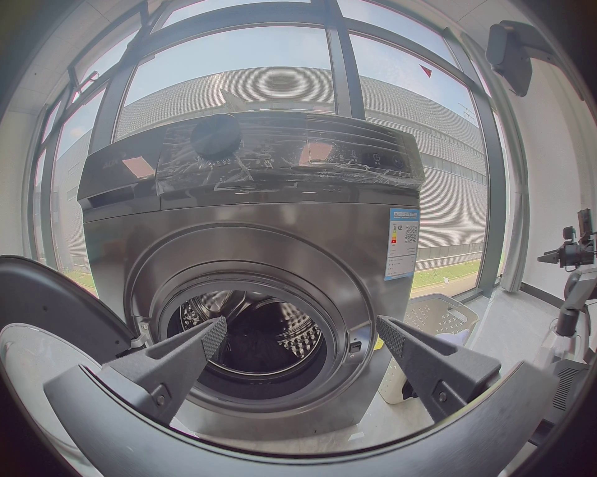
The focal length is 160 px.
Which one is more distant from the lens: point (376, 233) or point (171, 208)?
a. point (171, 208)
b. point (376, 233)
b.
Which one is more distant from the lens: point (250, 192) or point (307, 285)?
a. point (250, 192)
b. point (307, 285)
b.
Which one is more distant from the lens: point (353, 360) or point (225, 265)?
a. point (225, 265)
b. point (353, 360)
b.
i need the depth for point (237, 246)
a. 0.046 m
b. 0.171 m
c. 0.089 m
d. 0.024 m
b.
